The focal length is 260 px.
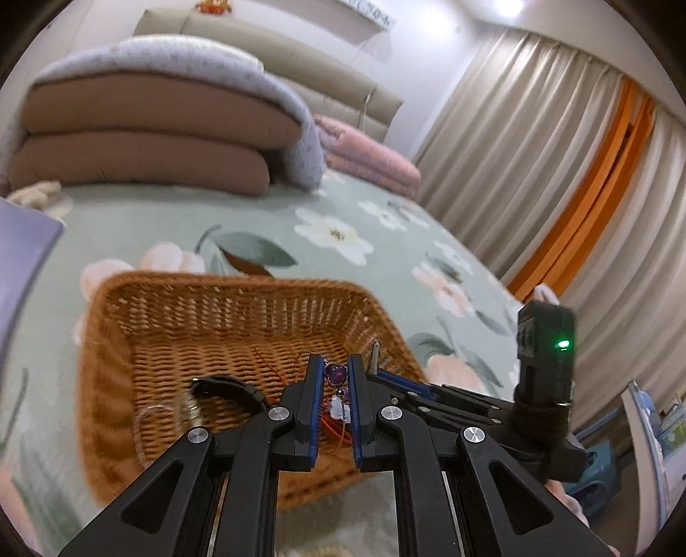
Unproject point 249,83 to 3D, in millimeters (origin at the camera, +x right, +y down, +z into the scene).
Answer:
(-171, -409, 373)

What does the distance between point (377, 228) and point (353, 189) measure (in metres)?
0.349

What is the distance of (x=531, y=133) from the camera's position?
121.3 centimetres

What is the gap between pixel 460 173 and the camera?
5.659 feet

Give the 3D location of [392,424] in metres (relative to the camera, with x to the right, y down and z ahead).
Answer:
(0.016, 0.039, 0.071)

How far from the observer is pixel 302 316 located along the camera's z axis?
284 mm

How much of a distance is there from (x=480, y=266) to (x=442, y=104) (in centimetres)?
175.1

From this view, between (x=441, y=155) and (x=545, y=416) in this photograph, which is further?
(x=441, y=155)

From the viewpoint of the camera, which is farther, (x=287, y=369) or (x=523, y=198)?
(x=523, y=198)

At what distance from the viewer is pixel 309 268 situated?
425 mm

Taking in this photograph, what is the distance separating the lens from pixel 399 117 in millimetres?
1841

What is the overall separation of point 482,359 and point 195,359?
1.628ft

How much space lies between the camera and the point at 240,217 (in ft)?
1.479

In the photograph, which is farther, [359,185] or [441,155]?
[441,155]

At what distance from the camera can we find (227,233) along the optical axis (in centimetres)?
39.2

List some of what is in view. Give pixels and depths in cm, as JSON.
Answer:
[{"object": "purple bead pendant", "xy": [335, 374], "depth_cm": 11.9}, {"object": "wicker basket", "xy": [129, 326], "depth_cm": 17.5}]

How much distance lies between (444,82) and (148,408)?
274.9 centimetres

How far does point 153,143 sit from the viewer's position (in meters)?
0.337
